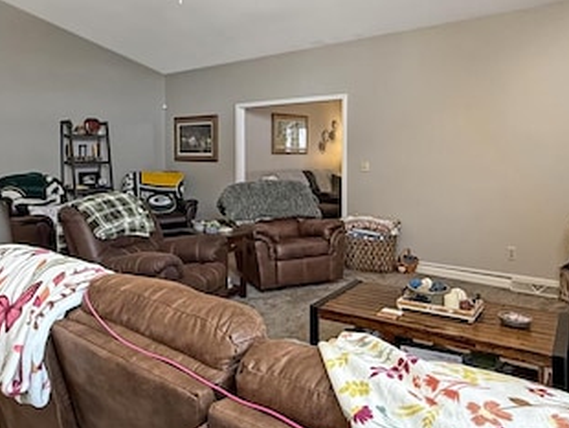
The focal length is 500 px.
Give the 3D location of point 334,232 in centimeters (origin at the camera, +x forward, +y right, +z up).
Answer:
(469, 45, -15)

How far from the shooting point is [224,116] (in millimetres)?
6823

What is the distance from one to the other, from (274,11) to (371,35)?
1.10 m

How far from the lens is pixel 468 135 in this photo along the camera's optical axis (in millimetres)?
4843

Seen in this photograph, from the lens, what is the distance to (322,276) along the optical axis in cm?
467

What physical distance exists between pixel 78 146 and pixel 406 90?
438cm

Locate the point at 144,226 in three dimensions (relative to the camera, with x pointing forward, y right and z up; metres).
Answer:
(3.92, -1.13, -0.09)

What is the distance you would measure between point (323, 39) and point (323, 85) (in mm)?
520

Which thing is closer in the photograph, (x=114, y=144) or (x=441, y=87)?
(x=441, y=87)

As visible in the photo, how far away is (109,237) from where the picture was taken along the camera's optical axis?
3.64 m

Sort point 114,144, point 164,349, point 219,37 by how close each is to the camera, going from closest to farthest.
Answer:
point 164,349, point 219,37, point 114,144

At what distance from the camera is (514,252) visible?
4688mm

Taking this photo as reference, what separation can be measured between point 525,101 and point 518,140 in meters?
0.34

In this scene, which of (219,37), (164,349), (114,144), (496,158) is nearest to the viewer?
(164,349)

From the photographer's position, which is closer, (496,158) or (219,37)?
(496,158)

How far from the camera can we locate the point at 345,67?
5.61 m

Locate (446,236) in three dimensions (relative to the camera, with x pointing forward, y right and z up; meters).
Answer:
(5.08, 1.59, -0.19)

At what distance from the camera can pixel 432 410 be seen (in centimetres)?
77

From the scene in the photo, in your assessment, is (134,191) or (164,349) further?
(134,191)

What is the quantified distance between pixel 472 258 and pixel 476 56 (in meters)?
1.92

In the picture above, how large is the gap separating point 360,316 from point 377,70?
352 cm

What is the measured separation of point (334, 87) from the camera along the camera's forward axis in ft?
18.8

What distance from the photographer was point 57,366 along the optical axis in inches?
51.8
